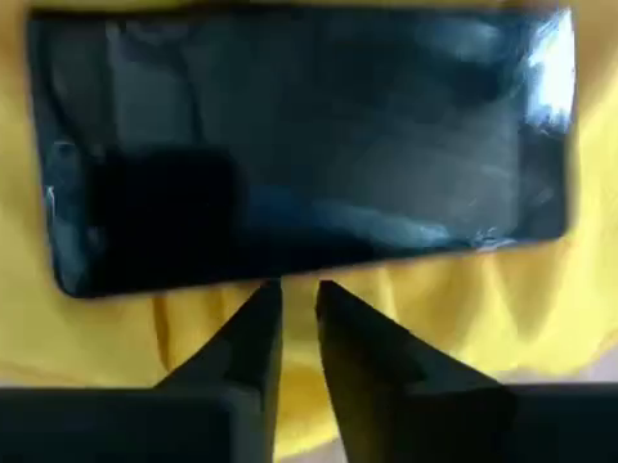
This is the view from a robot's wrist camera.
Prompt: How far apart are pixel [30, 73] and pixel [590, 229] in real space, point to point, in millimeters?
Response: 182

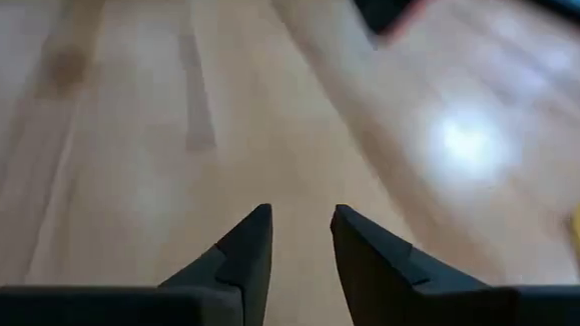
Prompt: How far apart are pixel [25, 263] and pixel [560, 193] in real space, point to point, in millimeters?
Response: 305

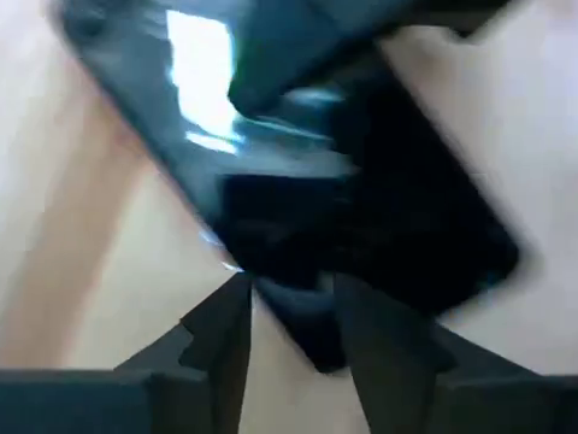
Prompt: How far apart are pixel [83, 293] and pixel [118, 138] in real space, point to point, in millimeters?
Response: 54

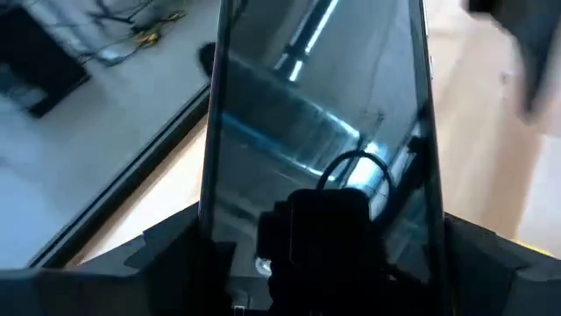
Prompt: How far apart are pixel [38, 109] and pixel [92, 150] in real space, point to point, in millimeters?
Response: 720

